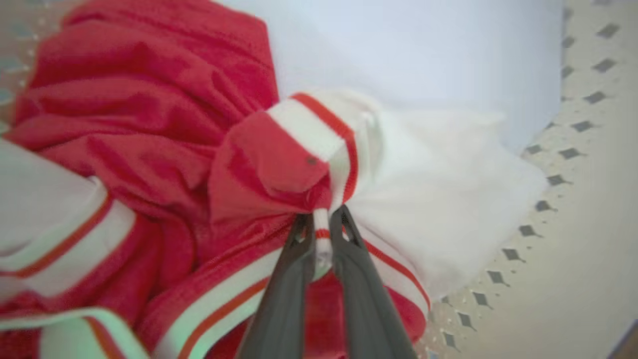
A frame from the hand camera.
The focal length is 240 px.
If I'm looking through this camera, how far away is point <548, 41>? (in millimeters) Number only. 207
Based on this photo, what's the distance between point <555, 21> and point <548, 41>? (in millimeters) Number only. 20
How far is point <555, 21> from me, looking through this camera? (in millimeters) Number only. 204
